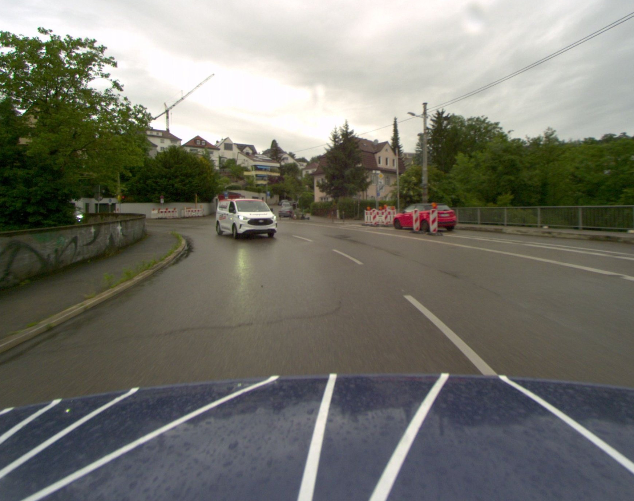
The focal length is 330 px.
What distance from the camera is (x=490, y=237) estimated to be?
44.9 ft

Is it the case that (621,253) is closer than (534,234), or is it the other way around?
(621,253)

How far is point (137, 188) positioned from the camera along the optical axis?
1675 inches

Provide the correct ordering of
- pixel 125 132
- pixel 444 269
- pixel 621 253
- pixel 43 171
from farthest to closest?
pixel 125 132, pixel 43 171, pixel 621 253, pixel 444 269

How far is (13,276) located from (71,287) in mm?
927

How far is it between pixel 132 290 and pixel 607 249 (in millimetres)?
12645

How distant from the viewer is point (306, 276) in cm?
778

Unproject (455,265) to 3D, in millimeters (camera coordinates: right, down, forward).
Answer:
(3502, 366, 8251)

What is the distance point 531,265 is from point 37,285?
10.8 metres

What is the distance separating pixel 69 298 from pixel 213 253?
19.9 feet

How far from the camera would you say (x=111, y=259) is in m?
10.5

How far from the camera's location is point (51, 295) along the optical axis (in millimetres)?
6537

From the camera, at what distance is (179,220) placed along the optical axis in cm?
3627

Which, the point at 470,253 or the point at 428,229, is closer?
the point at 470,253

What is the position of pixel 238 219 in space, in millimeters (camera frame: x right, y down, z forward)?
(-3587, -1495, 15577)

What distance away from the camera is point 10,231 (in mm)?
21873

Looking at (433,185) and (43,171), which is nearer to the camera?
(43,171)

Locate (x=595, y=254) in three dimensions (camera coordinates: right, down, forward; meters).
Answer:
(7.66, 0.10, 8.74)

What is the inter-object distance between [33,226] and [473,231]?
27.1 metres

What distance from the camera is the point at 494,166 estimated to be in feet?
113

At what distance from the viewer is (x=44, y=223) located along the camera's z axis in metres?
22.0

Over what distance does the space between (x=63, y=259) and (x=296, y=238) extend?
31.3ft

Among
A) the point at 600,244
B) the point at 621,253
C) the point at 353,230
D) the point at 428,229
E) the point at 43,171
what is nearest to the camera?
the point at 621,253
